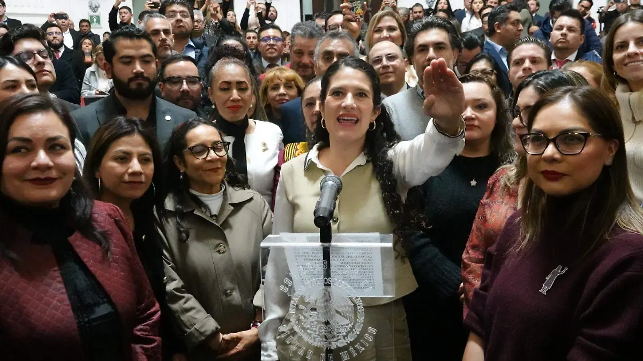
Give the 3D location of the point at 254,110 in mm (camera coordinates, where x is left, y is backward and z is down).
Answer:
(407, -3531, -428)

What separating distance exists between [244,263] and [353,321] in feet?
3.18

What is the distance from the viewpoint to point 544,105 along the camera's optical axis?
4.66ft

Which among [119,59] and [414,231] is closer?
[414,231]

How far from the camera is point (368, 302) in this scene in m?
1.33

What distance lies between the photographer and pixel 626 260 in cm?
119

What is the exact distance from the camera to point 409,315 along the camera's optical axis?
2.06m

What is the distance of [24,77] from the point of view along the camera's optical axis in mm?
2535

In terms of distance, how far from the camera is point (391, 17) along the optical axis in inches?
159

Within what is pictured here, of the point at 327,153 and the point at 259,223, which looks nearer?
the point at 327,153

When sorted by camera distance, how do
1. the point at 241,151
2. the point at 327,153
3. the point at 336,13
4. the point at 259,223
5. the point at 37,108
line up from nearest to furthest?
1. the point at 37,108
2. the point at 327,153
3. the point at 259,223
4. the point at 241,151
5. the point at 336,13

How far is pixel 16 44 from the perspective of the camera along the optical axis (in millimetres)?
3312

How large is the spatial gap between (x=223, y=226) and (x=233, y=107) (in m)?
0.93

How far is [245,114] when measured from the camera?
304 centimetres

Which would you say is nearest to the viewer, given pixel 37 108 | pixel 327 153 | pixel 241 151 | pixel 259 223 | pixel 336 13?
pixel 37 108

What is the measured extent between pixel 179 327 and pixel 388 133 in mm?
1028

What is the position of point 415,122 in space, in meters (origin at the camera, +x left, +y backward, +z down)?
(-0.43, -2.65, -0.27)

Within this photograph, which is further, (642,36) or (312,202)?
(642,36)

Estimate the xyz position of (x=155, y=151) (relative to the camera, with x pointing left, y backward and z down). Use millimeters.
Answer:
(638, -2221, -113)

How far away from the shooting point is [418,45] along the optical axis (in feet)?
9.90

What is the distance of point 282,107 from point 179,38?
1.93 meters

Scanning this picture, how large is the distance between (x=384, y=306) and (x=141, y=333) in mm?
830

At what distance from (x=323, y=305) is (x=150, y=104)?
2.13 meters
